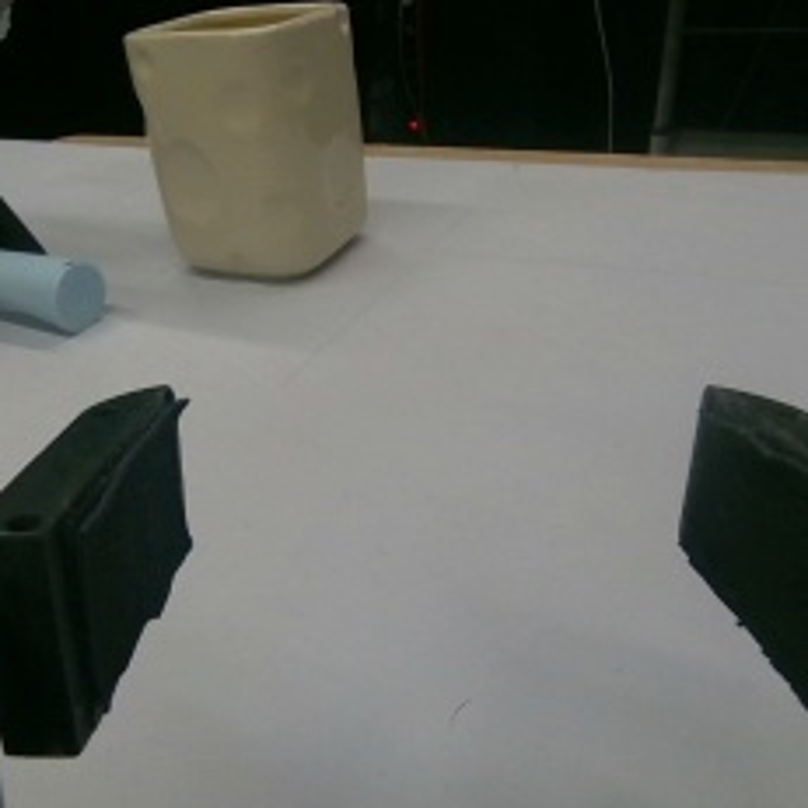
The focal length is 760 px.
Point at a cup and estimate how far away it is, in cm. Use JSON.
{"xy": [243, 71], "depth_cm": 29.8}
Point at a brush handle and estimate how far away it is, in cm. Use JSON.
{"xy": [5, 285], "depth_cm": 33.4}
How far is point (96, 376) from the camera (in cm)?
29.5
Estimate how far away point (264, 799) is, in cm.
14.7
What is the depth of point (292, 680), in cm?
16.9
